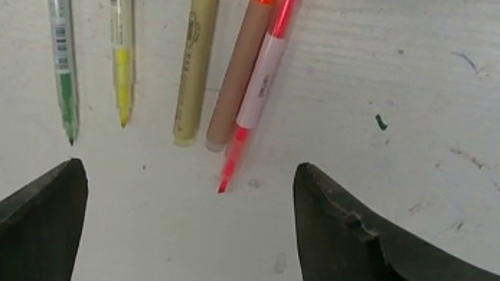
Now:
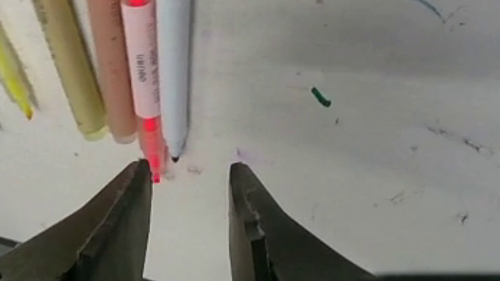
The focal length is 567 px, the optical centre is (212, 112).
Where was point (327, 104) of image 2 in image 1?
[384, 128]
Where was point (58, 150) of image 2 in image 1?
[127, 162]
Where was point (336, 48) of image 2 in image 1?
[402, 85]
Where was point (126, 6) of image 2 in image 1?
[272, 37]
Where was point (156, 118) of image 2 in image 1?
[251, 130]
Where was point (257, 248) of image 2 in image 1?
on the gripper
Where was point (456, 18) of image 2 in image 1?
[484, 71]
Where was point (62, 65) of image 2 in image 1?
[189, 77]
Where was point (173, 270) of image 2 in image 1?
out of view
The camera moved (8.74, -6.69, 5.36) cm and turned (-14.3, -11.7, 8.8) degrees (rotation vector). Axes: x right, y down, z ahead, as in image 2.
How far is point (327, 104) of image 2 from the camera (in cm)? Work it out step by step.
Same point in image 1: (384, 128)
Lens distortion: small
With the camera's turn undone = (384, 128) rotated by (14.3, 11.7, -8.8) degrees = (518, -61)
Disparity in x = 518 - 327 = 191 px
Pixels from centre = 518 - 212 = 306 px
Depth = (focal length * move right - pixels from centre * move ahead) / disparity = (567 * 8.74 - 306 * 5.36) / 191 = (4955.58 - 1640.16) / 191 = 3315.42 / 191 = 17.4 cm
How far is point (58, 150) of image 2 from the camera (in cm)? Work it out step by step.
Same point in image 1: (127, 162)
Lens distortion: small
With the camera's turn undone = (127, 162) rotated by (14.3, 11.7, -8.8) degrees = (241, 23)
Disparity in x = 241 - 58 = 183 px
Pixels from centre = 241 - 212 = 29 px
Depth = (focal length * move right - pixels from centre * move ahead) / disparity = (567 * 8.74 - 29 * 5.36) / 183 = (4955.58 - 155.44) / 183 = 4800.14 / 183 = 26.2 cm
